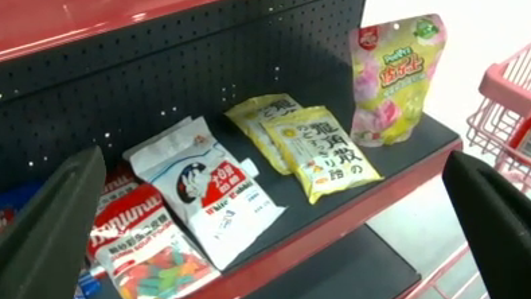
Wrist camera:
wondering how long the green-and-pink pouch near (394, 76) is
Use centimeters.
~19.9 cm.
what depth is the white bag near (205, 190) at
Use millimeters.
~631 mm.
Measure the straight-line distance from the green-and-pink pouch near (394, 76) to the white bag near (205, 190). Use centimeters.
~34.9 cm.
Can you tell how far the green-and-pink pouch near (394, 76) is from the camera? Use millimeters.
~689 mm.
